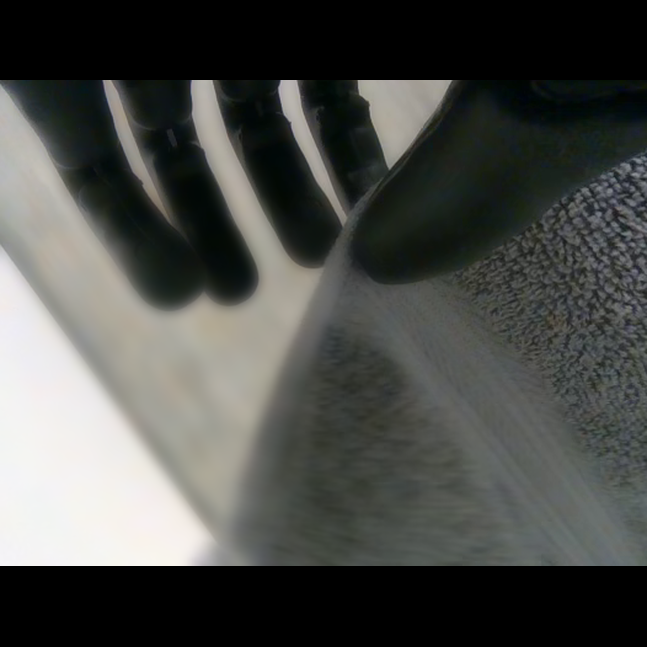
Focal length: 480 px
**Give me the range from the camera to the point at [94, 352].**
That's 672 mm.

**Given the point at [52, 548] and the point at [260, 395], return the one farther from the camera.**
The point at [260, 395] is further.

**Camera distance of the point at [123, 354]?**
Looks like 670 mm.

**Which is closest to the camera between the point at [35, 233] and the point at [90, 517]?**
That's the point at [90, 517].

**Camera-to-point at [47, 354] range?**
Its depth is about 644 mm.

